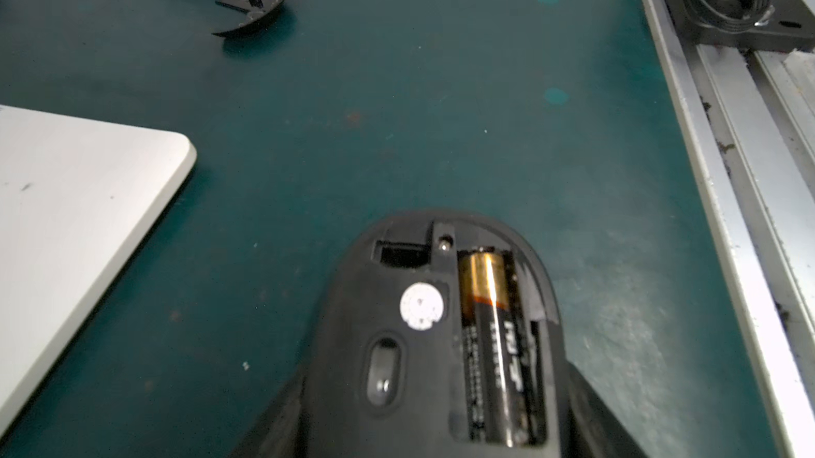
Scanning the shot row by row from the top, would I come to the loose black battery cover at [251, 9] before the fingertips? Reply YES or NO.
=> YES.
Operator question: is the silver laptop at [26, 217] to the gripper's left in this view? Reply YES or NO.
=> YES
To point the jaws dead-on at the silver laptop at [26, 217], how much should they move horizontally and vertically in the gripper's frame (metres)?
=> Aligning the claw with the silver laptop at [26, 217] in gripper coordinates takes 0.141 m left and 0.025 m up.
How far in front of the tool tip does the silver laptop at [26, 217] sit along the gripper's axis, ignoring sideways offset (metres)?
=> About 0.039 m.
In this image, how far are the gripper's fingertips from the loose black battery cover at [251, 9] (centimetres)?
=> The fingertips are 21.2 cm from the loose black battery cover at [251, 9].
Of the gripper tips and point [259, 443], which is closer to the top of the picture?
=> The gripper tips are nearer the top of the picture than point [259, 443].
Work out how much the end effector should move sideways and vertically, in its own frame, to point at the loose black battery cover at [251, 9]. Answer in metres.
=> To center the loose black battery cover at [251, 9] on the tool axis, the gripper moves 0.109 m left and 0.082 m up.
